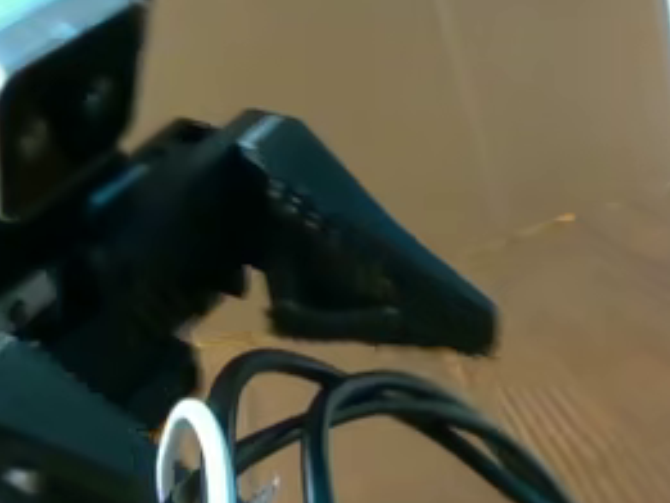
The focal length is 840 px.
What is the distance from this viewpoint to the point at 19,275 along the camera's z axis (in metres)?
0.190

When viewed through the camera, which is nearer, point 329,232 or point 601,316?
point 329,232

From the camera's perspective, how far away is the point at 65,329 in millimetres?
193

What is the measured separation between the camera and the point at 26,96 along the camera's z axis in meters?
0.150

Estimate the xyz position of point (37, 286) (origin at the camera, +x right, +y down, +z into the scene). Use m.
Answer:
(-0.070, 0.008, 0.189)

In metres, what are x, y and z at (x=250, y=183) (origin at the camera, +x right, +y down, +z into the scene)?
(-0.023, -0.018, 0.220)

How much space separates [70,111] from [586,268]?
78.1cm

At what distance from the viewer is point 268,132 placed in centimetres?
22.1

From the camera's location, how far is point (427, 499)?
61.7cm

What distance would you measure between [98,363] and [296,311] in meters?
0.060

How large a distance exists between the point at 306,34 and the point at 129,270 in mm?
742

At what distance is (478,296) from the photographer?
19.7 cm

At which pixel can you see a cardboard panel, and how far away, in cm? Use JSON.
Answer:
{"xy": [522, 32], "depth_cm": 93.2}

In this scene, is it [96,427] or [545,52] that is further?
[545,52]

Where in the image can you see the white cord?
[188, 450]

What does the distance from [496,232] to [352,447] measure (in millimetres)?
385

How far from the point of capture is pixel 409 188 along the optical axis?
3.174ft

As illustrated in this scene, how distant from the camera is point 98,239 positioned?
0.638 ft

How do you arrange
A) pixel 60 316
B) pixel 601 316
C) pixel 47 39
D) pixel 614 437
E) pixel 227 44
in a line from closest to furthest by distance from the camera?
1. pixel 47 39
2. pixel 60 316
3. pixel 614 437
4. pixel 601 316
5. pixel 227 44
